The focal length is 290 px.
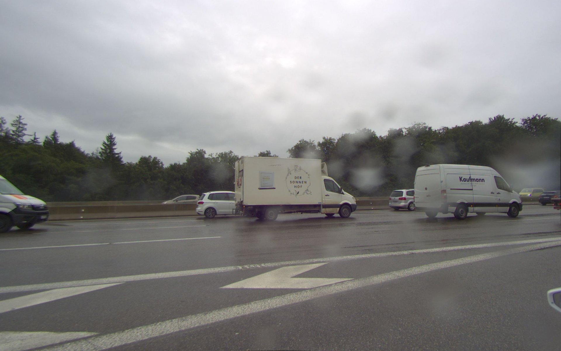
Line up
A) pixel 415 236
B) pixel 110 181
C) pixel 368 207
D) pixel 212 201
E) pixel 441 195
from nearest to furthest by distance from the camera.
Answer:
pixel 441 195, pixel 415 236, pixel 212 201, pixel 368 207, pixel 110 181

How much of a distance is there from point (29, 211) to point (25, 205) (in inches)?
10.9

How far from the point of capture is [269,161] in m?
14.5

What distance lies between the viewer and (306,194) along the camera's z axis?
15101mm

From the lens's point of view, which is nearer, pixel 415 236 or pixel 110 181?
pixel 415 236

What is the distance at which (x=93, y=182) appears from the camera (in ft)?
251

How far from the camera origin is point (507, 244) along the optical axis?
22.2 feet

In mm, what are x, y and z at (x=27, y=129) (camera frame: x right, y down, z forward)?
(-65555, -11937, 73907)

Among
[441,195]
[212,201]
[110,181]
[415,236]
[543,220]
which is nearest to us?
[543,220]

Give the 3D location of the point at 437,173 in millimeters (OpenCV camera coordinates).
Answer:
(7411, -188, 13744)

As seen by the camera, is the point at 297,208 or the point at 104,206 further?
the point at 104,206

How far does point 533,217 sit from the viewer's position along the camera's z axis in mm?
12909

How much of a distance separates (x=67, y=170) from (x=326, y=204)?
81.1 metres

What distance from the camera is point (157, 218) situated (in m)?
19.1

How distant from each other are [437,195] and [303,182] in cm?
643

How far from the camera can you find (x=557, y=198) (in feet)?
41.1

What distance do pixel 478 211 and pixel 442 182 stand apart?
13.6 feet

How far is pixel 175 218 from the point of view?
19.5 metres

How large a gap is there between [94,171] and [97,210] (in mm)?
71604

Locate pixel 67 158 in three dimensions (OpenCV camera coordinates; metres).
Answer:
(-55.26, -4.73, 73.93)

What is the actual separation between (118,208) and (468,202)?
2004 centimetres

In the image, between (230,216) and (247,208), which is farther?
(230,216)

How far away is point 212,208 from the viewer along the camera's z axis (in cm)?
1725
